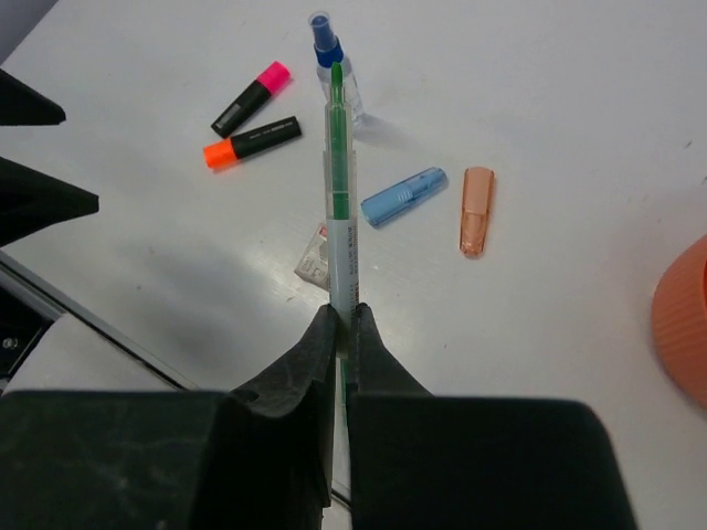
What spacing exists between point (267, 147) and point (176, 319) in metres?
0.197

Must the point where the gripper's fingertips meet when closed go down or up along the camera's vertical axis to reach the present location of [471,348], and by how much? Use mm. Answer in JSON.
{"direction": "down", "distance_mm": 52}

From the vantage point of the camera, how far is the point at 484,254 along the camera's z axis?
15.03 inches

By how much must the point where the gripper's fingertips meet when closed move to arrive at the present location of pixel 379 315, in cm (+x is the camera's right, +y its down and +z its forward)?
(2.0, 2.7, 23.1)

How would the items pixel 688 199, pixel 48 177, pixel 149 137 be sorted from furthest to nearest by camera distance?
pixel 149 137, pixel 688 199, pixel 48 177

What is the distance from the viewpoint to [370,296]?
387 mm

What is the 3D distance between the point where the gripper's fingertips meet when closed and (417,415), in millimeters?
117

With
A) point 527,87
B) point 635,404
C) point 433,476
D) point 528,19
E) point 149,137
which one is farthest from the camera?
point 149,137

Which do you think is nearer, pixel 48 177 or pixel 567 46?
pixel 48 177

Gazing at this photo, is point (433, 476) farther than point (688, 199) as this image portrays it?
No

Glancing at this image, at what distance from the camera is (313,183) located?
437 mm

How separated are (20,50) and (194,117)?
1.044 feet

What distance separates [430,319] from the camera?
0.371 m

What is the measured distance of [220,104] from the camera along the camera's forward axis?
49.3cm

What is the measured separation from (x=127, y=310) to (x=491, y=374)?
1.135 feet

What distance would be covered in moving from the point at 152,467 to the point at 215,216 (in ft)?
1.439

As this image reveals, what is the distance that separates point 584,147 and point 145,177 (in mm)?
454

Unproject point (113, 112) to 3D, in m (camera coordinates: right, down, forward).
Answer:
(-0.302, -0.181, 0.518)

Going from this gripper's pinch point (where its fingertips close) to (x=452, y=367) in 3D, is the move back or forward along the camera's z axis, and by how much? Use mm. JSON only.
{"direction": "forward", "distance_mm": 206}

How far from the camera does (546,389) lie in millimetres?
337

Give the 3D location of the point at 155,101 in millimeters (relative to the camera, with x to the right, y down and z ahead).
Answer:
(-248, -192, 512)

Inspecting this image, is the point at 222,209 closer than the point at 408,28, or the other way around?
the point at 222,209

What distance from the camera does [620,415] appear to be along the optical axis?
323 mm

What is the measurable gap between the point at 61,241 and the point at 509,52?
1.708 feet

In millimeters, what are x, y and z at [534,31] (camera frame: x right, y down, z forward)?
(181, -244, 453)

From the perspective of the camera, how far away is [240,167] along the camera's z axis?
459 mm

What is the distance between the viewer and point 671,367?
30.7 cm
